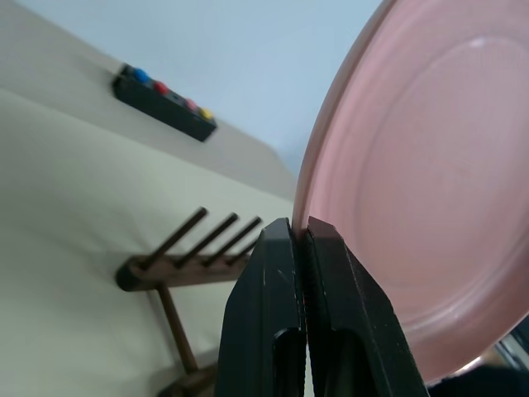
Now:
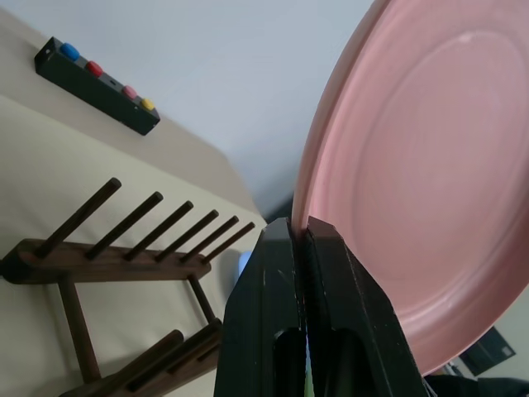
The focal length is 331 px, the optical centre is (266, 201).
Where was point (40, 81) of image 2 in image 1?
[118, 104]
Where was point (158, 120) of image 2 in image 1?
[215, 127]
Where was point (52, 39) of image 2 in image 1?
[125, 65]
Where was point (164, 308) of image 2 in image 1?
hidden
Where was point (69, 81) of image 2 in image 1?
[139, 100]
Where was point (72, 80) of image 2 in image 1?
[142, 99]
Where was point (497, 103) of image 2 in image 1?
out of view
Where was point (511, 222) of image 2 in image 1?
out of view
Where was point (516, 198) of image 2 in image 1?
out of view
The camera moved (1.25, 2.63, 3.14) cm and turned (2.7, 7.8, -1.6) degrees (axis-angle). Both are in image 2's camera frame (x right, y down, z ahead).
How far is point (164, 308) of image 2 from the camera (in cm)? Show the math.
In image 1: hidden, so can't triangulate
Depth: about 29.2 cm
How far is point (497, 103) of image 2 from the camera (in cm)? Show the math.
In image 1: out of view, so can't triangulate
Depth: about 15.3 cm
